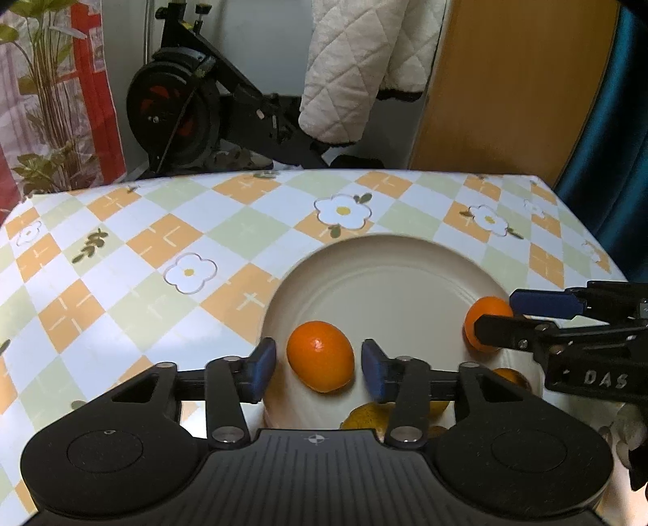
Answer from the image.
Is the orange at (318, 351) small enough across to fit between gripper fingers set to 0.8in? no
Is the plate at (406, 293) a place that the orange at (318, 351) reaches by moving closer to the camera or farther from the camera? farther
